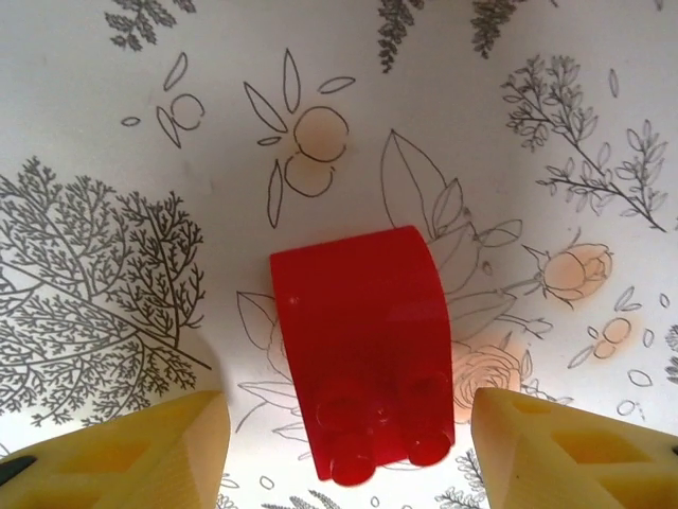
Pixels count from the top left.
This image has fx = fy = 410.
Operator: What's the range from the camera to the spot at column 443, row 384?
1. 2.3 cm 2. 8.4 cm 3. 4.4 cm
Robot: 2
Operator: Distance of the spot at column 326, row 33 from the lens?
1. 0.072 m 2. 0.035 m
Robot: 1
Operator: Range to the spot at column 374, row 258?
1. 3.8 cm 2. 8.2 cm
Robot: 2
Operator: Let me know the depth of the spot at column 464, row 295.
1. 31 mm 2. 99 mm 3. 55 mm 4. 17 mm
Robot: 2
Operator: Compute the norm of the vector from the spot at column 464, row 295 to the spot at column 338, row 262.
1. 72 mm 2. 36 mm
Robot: 2
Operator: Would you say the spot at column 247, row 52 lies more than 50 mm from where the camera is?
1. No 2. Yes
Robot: 2
